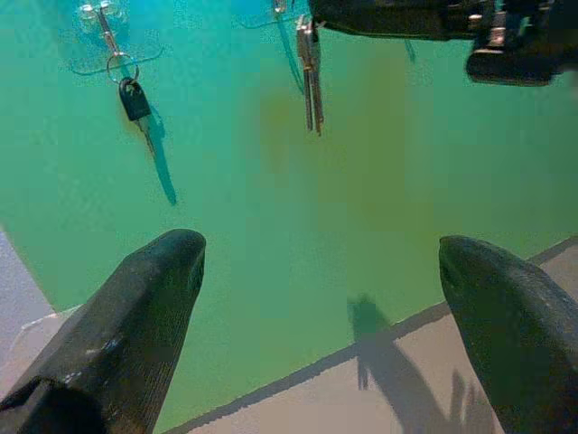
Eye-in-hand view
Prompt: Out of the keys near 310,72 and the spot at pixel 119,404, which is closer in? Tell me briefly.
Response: The spot at pixel 119,404 is nearer.

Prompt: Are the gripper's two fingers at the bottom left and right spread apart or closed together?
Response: Spread apart

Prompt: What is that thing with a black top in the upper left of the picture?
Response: It is a key with a black head on a metal ring.

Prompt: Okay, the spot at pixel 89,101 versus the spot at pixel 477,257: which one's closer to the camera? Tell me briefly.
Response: Going with the spot at pixel 477,257.

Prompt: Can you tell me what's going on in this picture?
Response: A gripper's dark fingers reach toward a green panel where keys hang from clear hooks, with dark mechanical parts at the upper right and a pale surface beyond the panel's edge.

